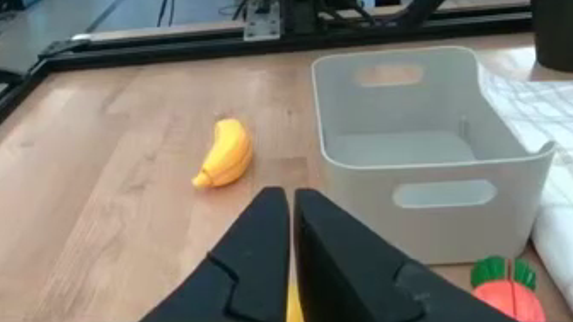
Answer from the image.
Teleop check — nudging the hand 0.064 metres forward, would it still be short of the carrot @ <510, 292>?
Yes.

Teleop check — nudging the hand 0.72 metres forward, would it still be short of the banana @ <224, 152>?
No.

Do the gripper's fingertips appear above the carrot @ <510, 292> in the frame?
Yes.

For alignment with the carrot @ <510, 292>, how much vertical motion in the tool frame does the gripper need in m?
down 0.121

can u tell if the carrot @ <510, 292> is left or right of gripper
right

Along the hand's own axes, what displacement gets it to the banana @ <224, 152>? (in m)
left 0.027, down 0.127, forward 0.332

